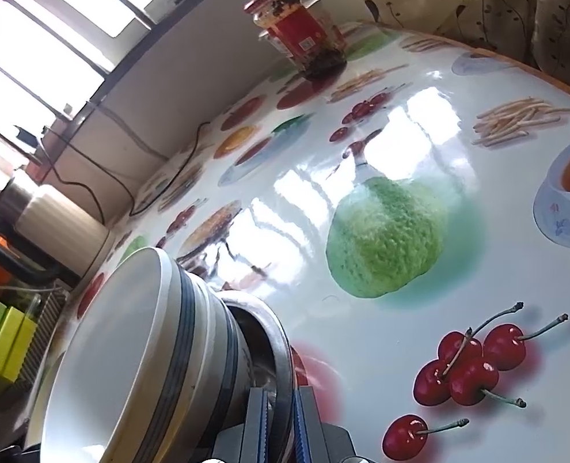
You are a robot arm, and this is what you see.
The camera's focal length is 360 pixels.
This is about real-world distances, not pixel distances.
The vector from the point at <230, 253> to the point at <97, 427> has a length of 17.5 cm.
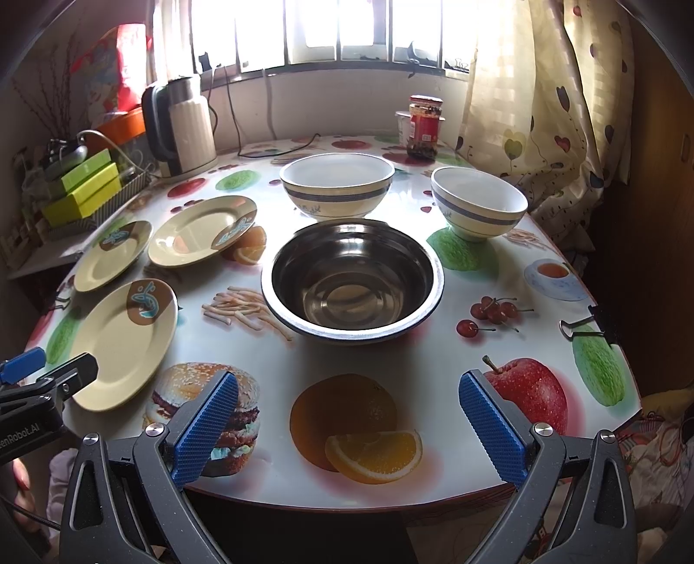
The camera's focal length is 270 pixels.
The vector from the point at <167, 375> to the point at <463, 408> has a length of 19.9 cm.
